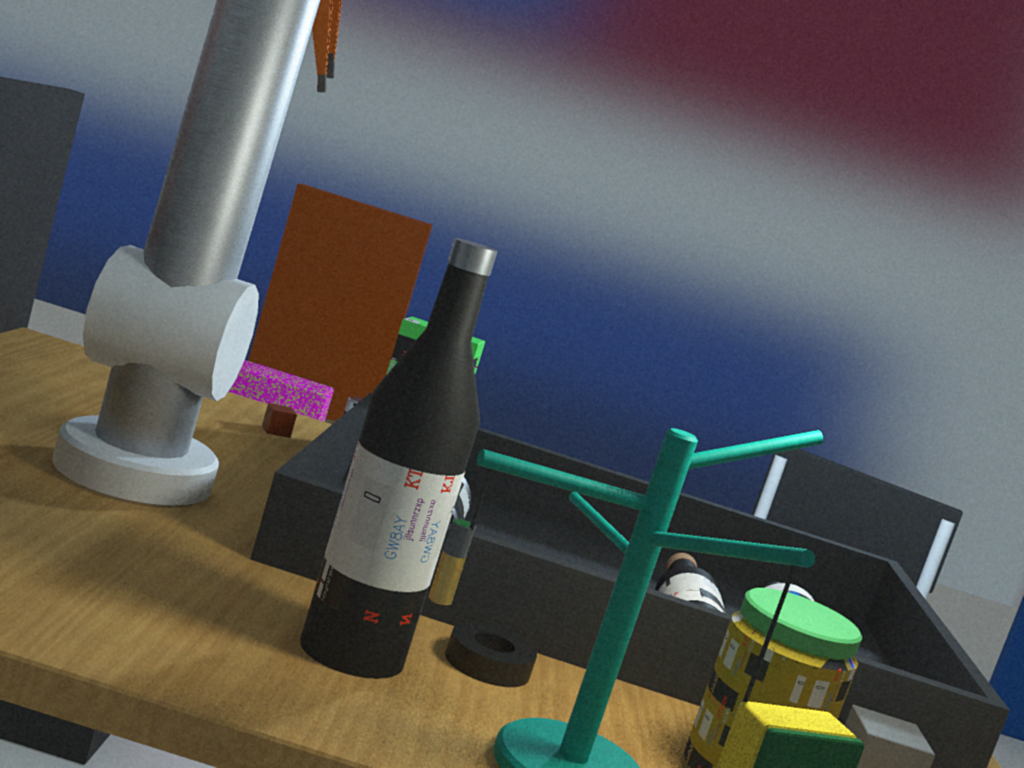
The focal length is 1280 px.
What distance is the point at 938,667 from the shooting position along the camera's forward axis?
3.694 ft

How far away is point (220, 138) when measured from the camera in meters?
1.043

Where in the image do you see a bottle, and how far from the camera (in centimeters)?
(402, 487), 84.4 centimeters

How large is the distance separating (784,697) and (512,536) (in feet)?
1.614

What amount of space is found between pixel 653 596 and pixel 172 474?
408 millimetres

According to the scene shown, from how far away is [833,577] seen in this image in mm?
1376

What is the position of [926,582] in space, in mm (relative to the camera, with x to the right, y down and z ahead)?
(887, 425, 2735)

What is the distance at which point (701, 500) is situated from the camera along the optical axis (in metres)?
1.380

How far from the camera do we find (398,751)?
2.570ft

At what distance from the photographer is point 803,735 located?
2.124 feet

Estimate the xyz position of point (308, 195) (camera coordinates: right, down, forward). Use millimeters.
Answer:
(-703, -651, 4415)

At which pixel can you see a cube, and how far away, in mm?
(279, 420), 1396 mm

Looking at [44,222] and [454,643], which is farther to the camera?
[44,222]

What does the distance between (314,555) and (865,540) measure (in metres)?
2.025

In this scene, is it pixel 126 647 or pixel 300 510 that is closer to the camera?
pixel 126 647

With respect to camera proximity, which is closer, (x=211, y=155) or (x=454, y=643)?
(x=454, y=643)

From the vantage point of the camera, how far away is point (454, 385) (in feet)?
2.776

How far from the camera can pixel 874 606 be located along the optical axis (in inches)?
53.71

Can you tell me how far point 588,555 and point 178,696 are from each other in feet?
1.998
